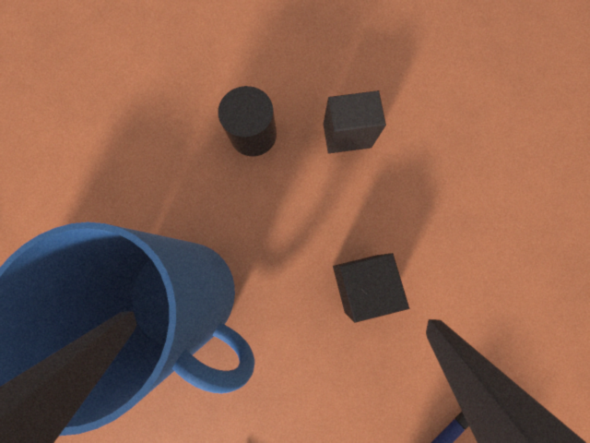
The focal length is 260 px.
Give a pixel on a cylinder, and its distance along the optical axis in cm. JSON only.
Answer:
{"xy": [248, 120], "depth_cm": 20.7}

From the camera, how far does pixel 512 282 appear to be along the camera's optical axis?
0.222 metres

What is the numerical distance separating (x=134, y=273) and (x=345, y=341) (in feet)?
0.601

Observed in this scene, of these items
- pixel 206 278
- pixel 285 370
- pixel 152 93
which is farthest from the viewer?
pixel 152 93

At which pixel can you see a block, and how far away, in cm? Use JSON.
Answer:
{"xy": [371, 287], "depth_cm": 18.3}

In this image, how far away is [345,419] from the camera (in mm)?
206

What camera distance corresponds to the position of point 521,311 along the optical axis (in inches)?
8.59

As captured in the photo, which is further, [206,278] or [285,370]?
[285,370]

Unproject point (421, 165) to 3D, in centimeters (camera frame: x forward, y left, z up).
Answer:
(24.0, -11.7, 5.1)

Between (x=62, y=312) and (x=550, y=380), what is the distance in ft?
1.167

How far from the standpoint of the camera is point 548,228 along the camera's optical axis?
230 mm

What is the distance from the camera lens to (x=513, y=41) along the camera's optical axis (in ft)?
0.855

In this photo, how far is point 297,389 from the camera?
209 mm

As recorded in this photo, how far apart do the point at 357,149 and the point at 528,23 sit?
0.226 meters

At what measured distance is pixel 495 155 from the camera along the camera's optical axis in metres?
0.241

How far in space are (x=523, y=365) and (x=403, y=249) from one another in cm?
13.0

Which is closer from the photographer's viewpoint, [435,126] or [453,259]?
[453,259]

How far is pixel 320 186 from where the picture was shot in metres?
0.237

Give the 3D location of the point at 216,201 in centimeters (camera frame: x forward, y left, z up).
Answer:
(23.5, 7.1, 1.8)

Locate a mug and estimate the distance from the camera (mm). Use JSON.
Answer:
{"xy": [108, 282], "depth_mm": 188}
